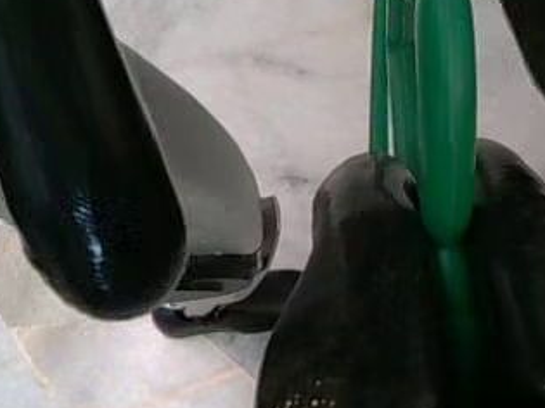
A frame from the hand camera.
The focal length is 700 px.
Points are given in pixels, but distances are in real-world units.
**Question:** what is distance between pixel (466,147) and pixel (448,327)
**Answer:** Approximately 2.0 cm.

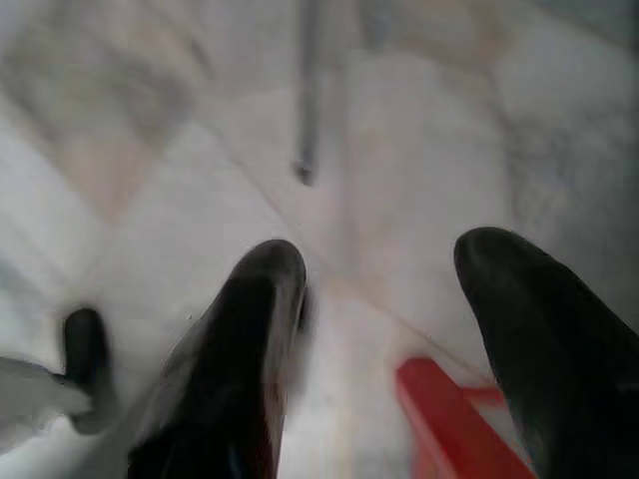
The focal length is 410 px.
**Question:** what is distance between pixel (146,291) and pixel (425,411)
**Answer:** Approximately 45.5 cm.

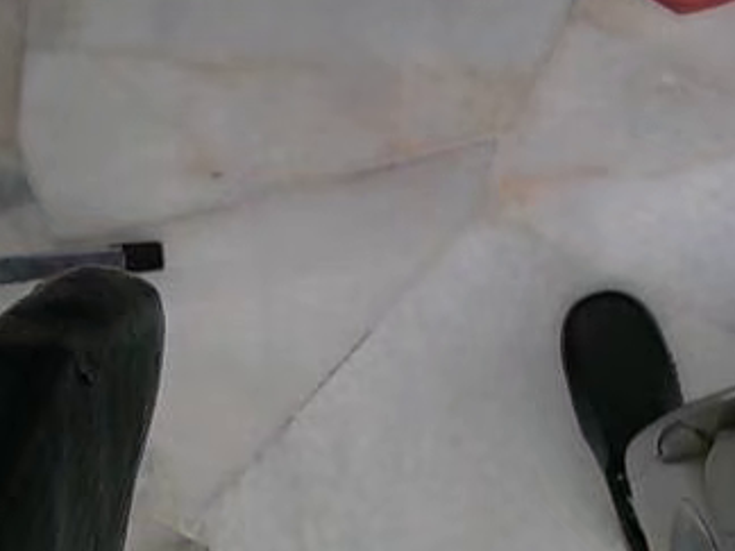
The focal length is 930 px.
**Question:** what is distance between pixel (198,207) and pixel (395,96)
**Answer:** Approximately 16.9 cm.

